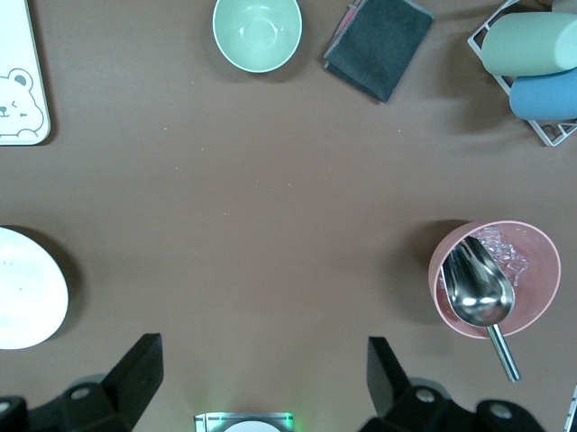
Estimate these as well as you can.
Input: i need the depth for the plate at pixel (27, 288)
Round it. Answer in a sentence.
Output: Measured from the camera, the plate at pixel (27, 288) is 60 centimetres away.
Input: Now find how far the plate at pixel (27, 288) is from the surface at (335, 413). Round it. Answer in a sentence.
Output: The distance of the surface at (335, 413) from the plate at pixel (27, 288) is about 62 centimetres.
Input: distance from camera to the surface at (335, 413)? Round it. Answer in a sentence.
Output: The surface at (335, 413) has a depth from the camera of 70 centimetres.
